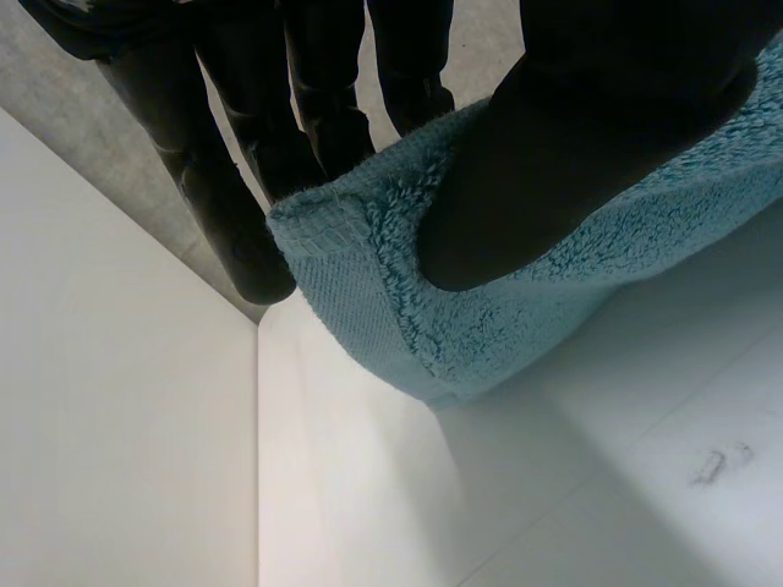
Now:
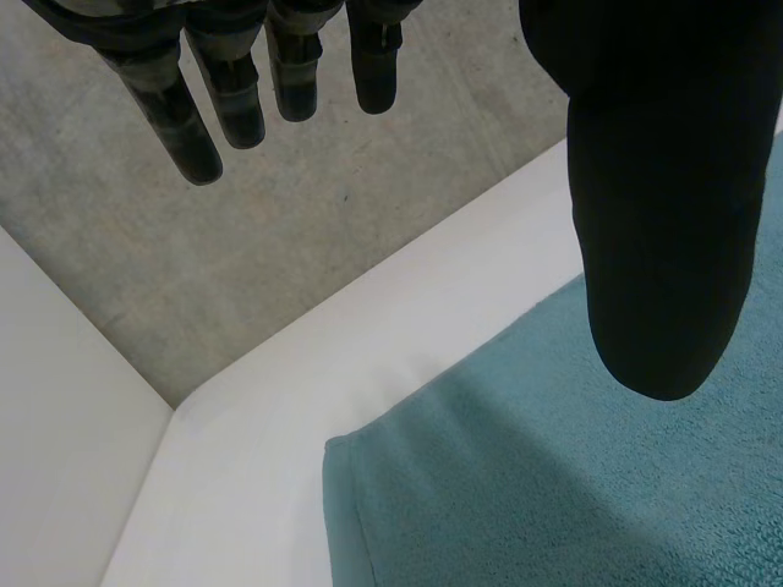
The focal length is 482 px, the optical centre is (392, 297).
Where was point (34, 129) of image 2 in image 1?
[86, 71]
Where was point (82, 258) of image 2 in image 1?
[152, 194]
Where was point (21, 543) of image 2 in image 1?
[194, 426]
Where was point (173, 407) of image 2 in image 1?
[255, 323]
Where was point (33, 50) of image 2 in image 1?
out of view
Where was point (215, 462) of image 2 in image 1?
[325, 353]
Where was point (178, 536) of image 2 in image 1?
[315, 409]
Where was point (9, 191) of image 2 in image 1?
[75, 137]
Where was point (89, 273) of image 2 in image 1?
[161, 207]
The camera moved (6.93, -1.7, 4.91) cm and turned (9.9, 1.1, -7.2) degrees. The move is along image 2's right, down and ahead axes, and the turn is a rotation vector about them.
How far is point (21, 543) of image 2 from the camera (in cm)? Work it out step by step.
Same point in image 1: (194, 426)
Lens distortion: small
With the camera's turn undone = (194, 426) rotated by (-9.9, -1.1, 7.2) degrees = (150, 493)
Shift in x = 150 - 21 = 129 px
Pixels from centre = 150 - 392 = -242 px
Depth = (focal length × move right - pixels from centre × move ahead) / shift = (482 × 6.93 - (-242) × 4.91) / 129 = (3340.26 - (-1188.22)) / 129 = 4528.48 / 129 = 35.1 cm
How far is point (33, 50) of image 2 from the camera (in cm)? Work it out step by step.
Same point in image 1: out of view, so can't triangulate
Estimated depth ≈ 52.7 cm
